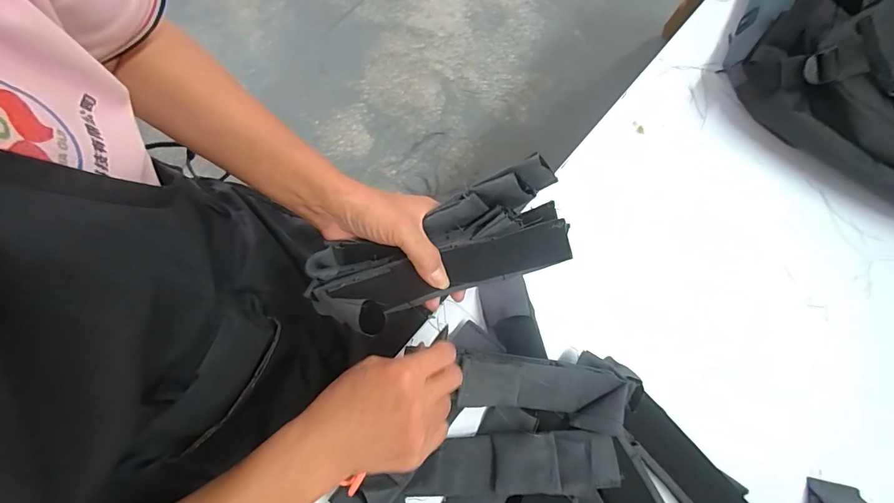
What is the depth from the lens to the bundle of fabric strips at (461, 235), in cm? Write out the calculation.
Edges: (314, 307), (554, 203)
Real size across the line of sight ≈ 19.8 cm
Apparent size = sqrt((554 - 314)^2 + (307 - 203)^2) = 262 px
Focal length ≈ 420 px
Distance from the camera = focal length * real size / apparent size = 420 * 19.8 / 262 = 31.7 cm
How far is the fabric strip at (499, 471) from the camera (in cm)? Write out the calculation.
Edges: (405, 489), (620, 475)
Real size across the line of sight ≈ 18.6 cm
Apparent size = sqrt((620 - 405)^2 + (489 - 475)^2) = 215 px
Distance from the camera = focal length * real size / apparent size = 420 * 18.6 / 215 = 36.3 cm
